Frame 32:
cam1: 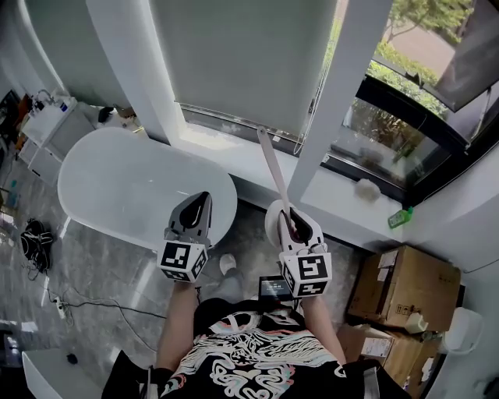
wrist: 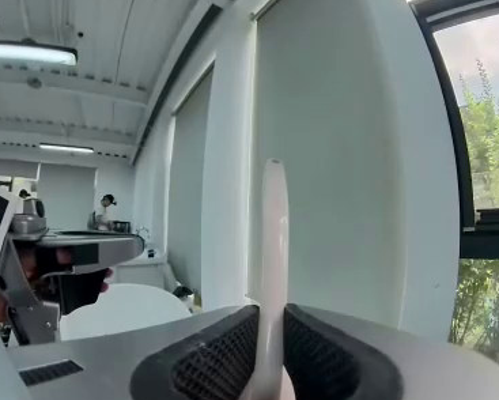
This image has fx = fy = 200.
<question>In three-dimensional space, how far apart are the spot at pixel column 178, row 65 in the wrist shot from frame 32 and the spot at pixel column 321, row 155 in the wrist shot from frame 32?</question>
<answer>212.4 cm</answer>
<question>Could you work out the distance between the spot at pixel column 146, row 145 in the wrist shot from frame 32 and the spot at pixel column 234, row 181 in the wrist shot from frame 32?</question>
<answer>321.0 cm</answer>
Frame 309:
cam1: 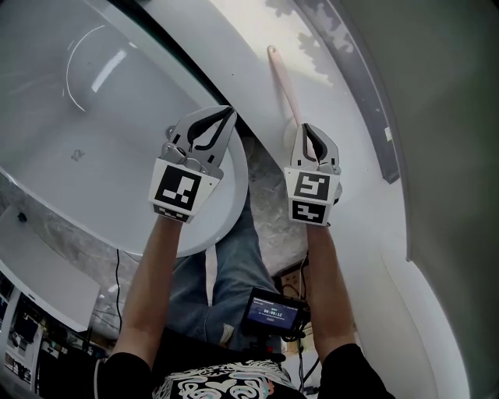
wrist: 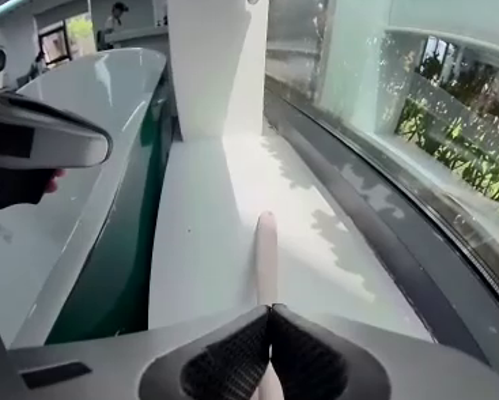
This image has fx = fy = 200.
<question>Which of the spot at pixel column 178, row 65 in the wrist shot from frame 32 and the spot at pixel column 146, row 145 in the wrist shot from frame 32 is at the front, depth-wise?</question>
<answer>the spot at pixel column 178, row 65 in the wrist shot from frame 32</answer>
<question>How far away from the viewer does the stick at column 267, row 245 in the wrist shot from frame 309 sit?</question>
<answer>25.7 cm</answer>
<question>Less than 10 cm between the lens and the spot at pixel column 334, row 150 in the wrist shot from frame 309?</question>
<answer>no</answer>
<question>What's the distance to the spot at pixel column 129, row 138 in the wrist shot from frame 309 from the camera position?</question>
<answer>27.9 cm</answer>
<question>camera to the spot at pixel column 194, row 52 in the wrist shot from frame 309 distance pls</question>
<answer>39.5 cm</answer>
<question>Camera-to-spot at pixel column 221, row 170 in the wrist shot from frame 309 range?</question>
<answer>40.4 cm</answer>
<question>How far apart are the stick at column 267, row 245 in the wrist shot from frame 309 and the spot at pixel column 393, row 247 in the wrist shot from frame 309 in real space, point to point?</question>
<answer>15.7 cm</answer>
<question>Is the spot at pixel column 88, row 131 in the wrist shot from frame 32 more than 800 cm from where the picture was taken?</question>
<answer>no</answer>
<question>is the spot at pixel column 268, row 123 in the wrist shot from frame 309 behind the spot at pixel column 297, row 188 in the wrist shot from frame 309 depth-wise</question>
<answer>yes</answer>
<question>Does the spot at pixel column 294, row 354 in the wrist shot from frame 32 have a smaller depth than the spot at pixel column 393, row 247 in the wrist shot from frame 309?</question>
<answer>yes</answer>
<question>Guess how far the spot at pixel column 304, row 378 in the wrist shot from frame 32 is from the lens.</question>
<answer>7.6 cm</answer>
